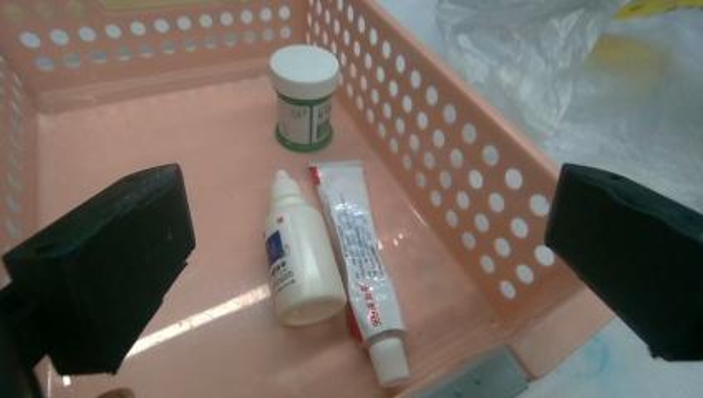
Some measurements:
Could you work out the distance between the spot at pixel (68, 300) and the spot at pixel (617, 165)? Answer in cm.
32.7 cm
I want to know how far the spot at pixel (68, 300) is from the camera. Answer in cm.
5.2 cm
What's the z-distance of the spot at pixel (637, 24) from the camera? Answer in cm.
43.4 cm
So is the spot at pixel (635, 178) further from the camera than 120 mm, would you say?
Yes
